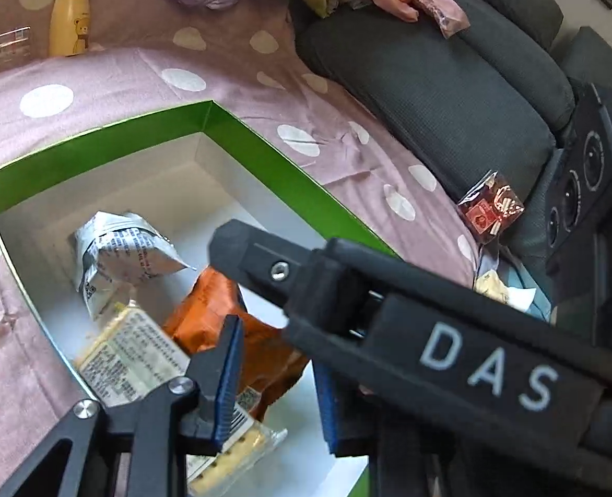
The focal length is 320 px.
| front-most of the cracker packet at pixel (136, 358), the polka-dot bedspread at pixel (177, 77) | the cracker packet |
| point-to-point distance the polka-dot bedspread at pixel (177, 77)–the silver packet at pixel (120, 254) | 33.8 centimeters |
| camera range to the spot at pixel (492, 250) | 58.7 centimeters |
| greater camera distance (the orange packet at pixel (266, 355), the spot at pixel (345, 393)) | the orange packet at pixel (266, 355) |
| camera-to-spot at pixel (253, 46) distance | 58.9 centimeters |
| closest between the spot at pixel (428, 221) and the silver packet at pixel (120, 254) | the silver packet at pixel (120, 254) |
